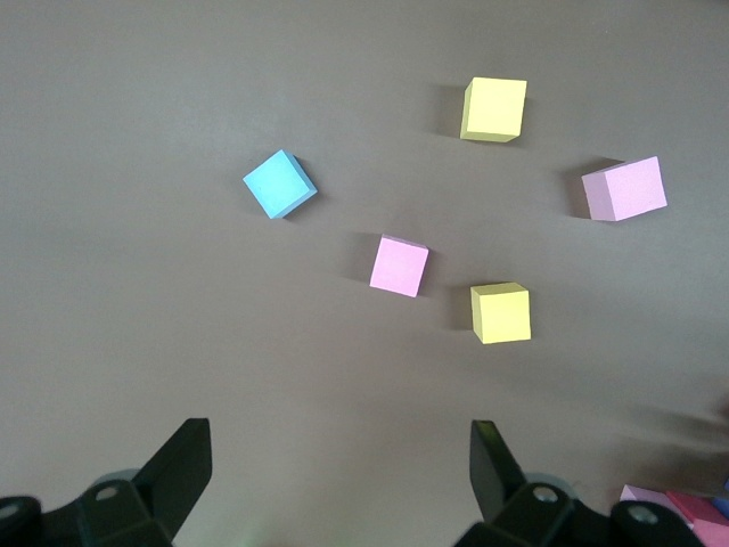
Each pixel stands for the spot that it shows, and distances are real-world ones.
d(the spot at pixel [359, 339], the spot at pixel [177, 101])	40.3 centimetres.
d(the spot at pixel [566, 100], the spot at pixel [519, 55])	8.3 centimetres.
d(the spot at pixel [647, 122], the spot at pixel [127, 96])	67.9 centimetres.
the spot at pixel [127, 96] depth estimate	58.4 centimetres.
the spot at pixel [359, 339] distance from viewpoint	62.5 centimetres.
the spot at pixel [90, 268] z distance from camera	62.7 centimetres.
